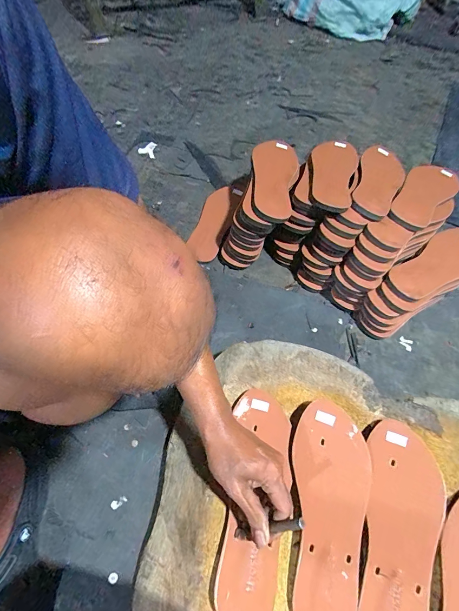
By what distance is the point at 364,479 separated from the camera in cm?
39.9

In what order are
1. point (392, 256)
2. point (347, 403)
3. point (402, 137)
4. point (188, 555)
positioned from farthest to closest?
point (402, 137) > point (392, 256) > point (347, 403) > point (188, 555)

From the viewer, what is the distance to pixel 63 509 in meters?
0.452

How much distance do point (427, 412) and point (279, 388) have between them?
0.209 m

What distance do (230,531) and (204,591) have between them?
6.5 cm

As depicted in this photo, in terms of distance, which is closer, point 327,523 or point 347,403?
point 327,523

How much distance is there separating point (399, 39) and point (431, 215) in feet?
2.711

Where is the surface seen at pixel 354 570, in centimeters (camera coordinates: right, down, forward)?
(14.7, 31.1, 36.6)

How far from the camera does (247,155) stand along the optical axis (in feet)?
2.614

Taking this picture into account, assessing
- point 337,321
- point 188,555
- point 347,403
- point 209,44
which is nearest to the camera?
point 188,555

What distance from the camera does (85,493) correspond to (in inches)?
18.24

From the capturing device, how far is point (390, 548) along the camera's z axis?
0.377 meters

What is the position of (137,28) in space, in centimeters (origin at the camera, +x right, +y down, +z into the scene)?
(-29.7, -89.9, 100.8)

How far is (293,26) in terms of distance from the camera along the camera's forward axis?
1009mm

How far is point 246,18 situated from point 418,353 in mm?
1194

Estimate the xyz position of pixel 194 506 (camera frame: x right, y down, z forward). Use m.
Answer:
(-0.045, 0.261, 0.403)

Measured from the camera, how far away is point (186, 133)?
0.835 metres

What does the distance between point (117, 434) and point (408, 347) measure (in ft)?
1.790

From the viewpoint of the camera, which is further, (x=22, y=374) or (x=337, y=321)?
(x=337, y=321)

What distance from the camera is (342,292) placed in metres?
0.599

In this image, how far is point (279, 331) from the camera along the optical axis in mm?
590

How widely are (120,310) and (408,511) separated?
0.453 metres

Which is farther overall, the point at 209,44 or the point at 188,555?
the point at 209,44
